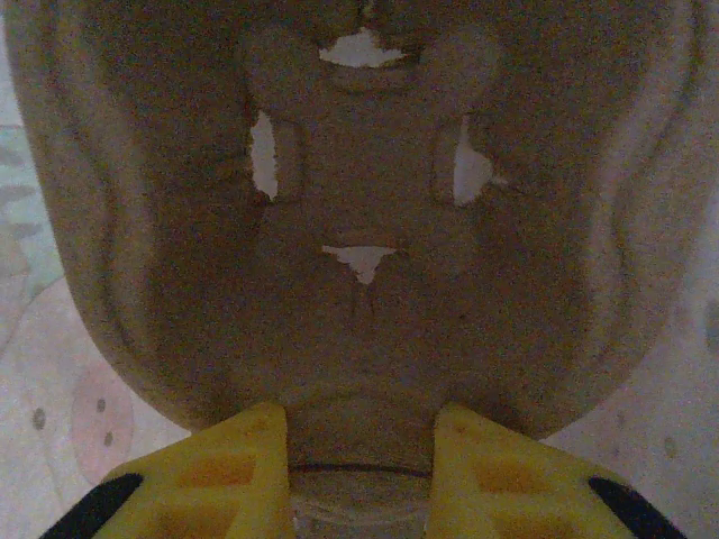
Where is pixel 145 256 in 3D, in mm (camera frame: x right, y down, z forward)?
(-36, -2, 74)

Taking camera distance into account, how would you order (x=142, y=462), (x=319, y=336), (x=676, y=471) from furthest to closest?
(x=676, y=471) → (x=319, y=336) → (x=142, y=462)

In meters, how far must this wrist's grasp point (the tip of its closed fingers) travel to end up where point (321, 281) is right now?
0.03

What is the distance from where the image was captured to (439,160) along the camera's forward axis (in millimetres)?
101

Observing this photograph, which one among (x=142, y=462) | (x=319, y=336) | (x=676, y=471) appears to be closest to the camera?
(x=142, y=462)

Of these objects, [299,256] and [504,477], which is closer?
[504,477]

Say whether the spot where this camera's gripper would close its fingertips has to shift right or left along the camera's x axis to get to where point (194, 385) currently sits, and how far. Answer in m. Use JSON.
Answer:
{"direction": "left", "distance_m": 0.032}

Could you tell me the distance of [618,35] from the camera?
2.62 inches

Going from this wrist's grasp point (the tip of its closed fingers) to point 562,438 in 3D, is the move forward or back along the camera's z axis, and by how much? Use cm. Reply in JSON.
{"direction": "forward", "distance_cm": 6.5}

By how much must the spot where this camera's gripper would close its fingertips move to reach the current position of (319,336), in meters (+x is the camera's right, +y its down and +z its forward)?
(-0.009, -0.019, 0.000)

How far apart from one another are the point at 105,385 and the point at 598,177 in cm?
16.9

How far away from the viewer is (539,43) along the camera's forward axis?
0.258 ft

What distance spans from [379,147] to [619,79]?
0.05 metres

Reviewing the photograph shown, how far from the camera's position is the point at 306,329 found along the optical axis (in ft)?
0.31

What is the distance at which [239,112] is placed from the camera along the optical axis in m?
0.09

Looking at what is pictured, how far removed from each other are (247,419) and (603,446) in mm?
140

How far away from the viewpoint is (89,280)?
0.238ft

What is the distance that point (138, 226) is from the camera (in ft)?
0.23

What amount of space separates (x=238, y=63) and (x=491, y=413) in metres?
0.09

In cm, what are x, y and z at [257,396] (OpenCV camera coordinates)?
(-2.0, 2.5, 8.8)

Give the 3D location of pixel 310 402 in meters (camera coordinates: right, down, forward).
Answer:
(-0.009, 0.026, 0.087)

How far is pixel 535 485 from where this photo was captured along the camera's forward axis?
0.07m

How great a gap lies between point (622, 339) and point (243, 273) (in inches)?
3.00

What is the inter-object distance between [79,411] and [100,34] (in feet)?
0.51

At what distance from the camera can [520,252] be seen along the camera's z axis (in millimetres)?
92
